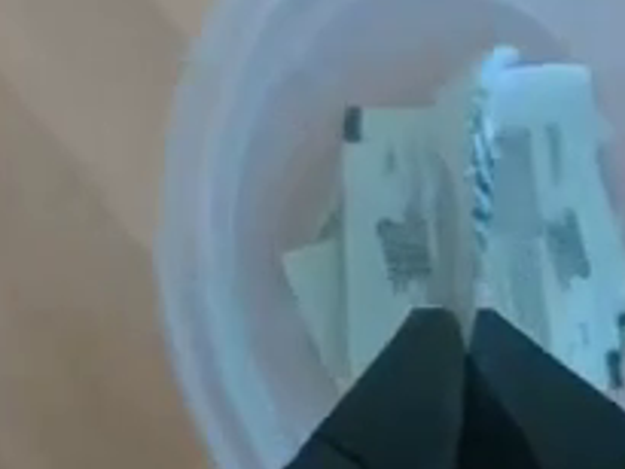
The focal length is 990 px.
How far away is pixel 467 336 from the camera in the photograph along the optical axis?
94 mm

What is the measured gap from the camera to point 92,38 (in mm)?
197

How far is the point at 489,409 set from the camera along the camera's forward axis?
84 mm

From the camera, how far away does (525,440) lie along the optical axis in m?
0.075

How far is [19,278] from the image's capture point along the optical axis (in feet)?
0.629

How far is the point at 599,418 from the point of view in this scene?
0.074 m

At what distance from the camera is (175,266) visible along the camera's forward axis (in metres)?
0.115

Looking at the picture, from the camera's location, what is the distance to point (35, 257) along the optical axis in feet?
0.631

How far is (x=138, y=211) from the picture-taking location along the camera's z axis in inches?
7.67
